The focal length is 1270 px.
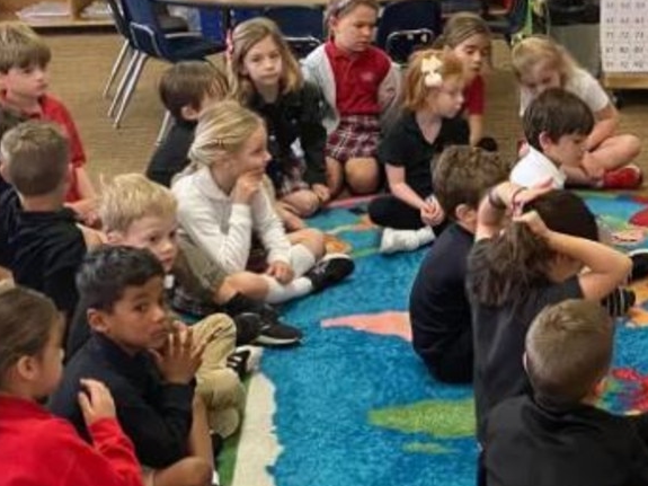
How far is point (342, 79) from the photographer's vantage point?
15.5ft

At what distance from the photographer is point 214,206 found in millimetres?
3849

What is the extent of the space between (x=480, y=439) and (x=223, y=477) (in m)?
0.63

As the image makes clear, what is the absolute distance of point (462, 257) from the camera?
10.6ft

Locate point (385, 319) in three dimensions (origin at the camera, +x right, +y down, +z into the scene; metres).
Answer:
(0.18, 0.23, 3.75)

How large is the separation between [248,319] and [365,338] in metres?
0.34

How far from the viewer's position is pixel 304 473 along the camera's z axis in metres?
2.99

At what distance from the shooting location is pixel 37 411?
87.2 inches

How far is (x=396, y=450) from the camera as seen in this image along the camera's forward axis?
3.06 metres

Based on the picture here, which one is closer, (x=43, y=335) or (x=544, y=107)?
(x=43, y=335)

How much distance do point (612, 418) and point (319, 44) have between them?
125 inches

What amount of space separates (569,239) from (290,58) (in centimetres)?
188

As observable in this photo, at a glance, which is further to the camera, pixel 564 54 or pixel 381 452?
pixel 564 54

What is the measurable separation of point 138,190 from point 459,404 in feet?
3.22

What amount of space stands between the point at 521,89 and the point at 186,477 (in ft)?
8.12

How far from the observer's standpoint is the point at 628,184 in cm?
472

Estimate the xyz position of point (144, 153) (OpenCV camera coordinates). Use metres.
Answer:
(-0.76, -0.38, 5.50)

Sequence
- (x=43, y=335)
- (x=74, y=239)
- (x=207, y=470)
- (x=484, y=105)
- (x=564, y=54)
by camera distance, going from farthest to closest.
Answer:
(x=484, y=105), (x=564, y=54), (x=74, y=239), (x=207, y=470), (x=43, y=335)

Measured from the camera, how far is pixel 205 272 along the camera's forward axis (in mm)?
3737

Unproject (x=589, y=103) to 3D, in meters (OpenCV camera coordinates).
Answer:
(0.97, -0.51, 4.59)

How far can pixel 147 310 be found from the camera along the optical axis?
100 inches

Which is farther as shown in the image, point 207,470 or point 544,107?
point 544,107

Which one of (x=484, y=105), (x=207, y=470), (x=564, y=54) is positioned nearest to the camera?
(x=207, y=470)
